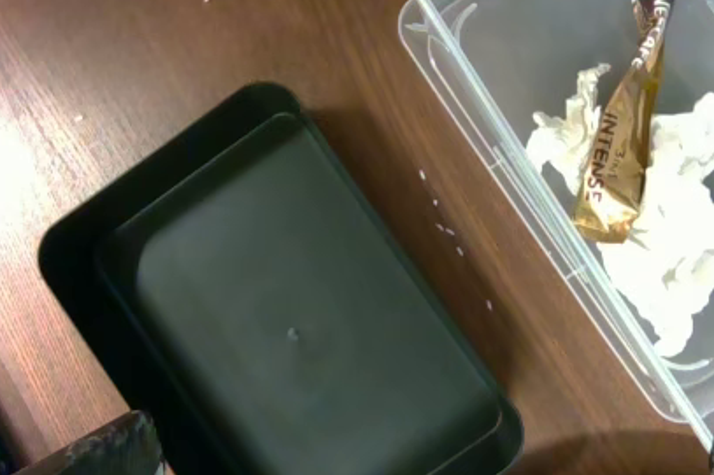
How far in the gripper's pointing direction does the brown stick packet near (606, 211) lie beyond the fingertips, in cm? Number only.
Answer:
23.7
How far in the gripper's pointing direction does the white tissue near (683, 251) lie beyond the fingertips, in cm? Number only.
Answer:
23.1
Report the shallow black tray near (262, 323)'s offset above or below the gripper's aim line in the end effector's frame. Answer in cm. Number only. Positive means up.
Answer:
-14.1
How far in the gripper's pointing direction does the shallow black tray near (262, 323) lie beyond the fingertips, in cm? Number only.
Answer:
23.7
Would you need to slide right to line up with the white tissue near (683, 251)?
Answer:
yes
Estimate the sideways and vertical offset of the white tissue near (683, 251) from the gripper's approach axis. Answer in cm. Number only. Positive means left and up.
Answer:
-14.4, -8.5
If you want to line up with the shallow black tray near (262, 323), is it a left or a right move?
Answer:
left
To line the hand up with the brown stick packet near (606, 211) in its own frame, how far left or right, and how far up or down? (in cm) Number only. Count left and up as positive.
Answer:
-9.6, -6.1
